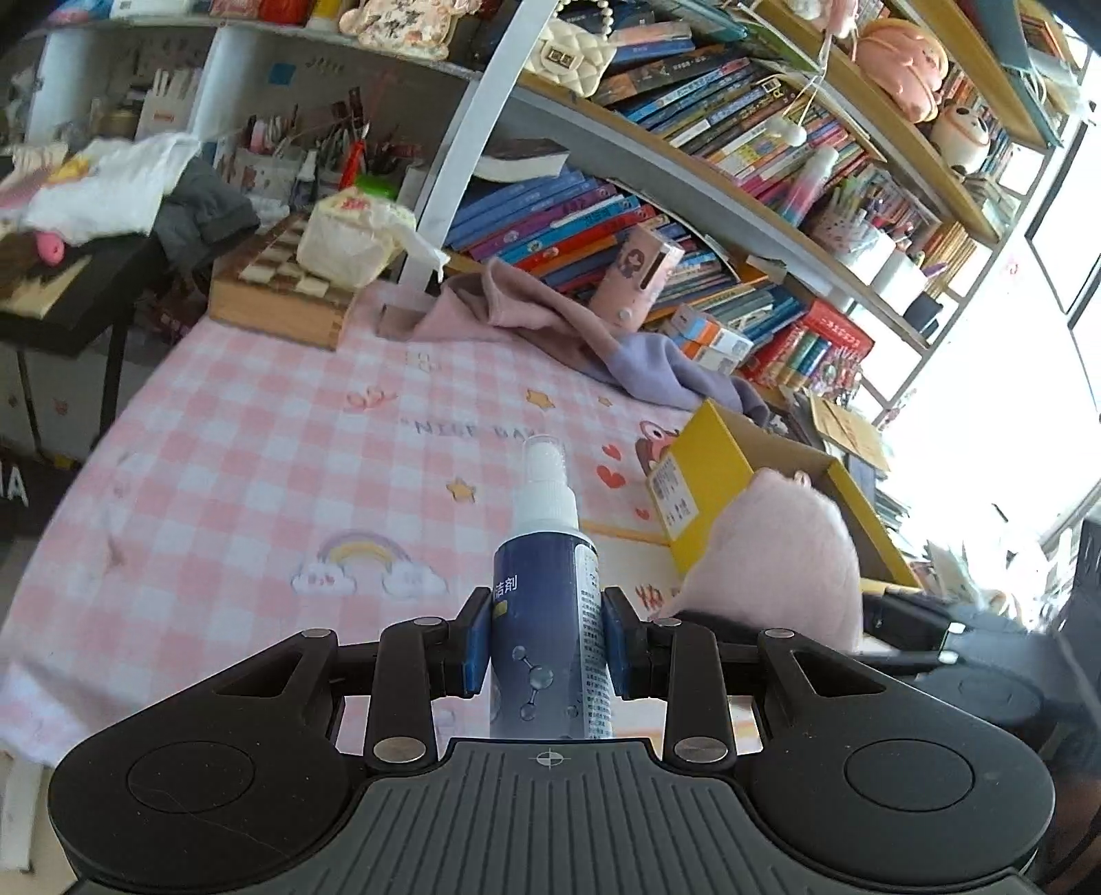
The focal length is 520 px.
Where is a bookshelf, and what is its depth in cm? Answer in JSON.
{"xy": [723, 138], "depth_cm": 62.9}
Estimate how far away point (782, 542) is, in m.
0.181
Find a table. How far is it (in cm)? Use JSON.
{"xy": [228, 440], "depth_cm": 33.6}
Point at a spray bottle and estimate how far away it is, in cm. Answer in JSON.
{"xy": [550, 619], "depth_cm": 11.8}
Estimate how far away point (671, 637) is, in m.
0.097
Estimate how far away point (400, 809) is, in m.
0.048
